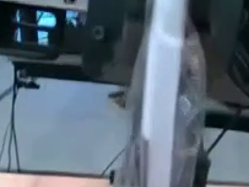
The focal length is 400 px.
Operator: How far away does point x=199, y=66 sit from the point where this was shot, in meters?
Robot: 0.106 meters or so.
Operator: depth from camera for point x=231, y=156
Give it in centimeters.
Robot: It's about 255.3 centimeters away.
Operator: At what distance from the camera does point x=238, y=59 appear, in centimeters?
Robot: 14.4 centimeters, roughly.
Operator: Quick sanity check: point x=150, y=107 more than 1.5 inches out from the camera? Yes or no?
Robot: Yes.
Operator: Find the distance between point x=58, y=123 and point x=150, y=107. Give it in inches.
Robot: It comes to 127.9 inches.
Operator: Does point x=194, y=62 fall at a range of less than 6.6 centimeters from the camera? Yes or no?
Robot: No.
